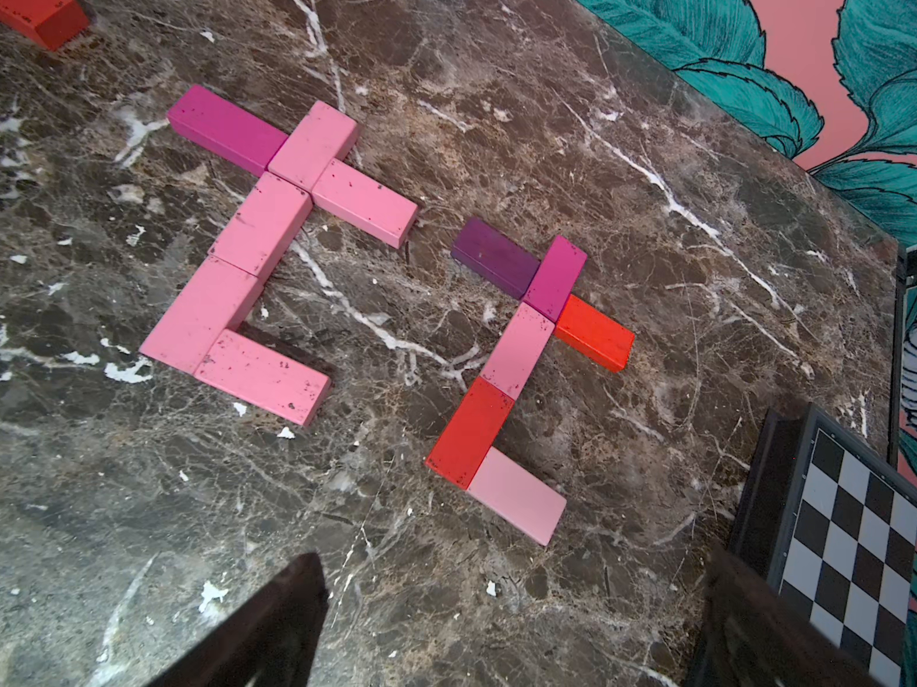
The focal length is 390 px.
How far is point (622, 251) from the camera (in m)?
0.34
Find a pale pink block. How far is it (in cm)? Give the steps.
Pixel: (507, 489)
Opposite edges: (478, 468), (557, 524)
Size in pixels = sqrt((557 - 478)^2 + (524 - 468)^2) = 97 px
Real size ≈ 6.0 cm
Distance from the camera = focal length * real size / size in pixels = 390 * 6.0 / 97 = 24.1 cm
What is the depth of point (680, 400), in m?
0.32
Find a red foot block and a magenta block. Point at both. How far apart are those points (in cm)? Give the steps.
Red foot block: pixel (468, 436), depth ≈ 24.6 cm
Magenta block: pixel (224, 128), depth ≈ 24.4 cm
Offset in the image plane ≈ 23.5 cm
Depth offset = 24.6 - 24.4 = 0.2 cm
Straight-line distance = sqrt(offset in the image plane^2 + depth offset^2) = sqrt(23.5^2 + 0.2^2) = 23.5 cm
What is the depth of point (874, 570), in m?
0.29
